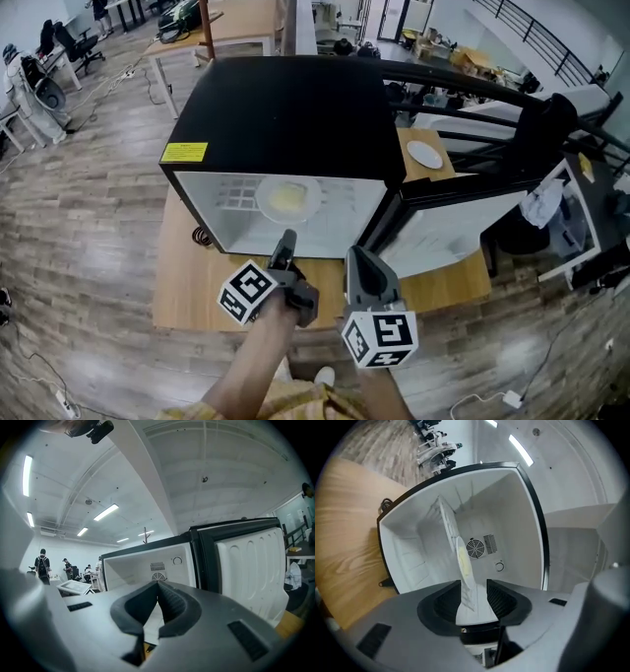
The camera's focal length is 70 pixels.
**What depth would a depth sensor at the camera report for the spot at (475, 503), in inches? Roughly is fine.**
10 inches

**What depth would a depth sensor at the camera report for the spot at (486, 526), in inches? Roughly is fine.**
13 inches

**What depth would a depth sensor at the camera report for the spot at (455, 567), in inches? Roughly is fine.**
13 inches

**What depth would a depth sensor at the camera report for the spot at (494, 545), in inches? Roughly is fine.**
13 inches

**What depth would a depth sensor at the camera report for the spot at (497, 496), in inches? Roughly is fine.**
9 inches

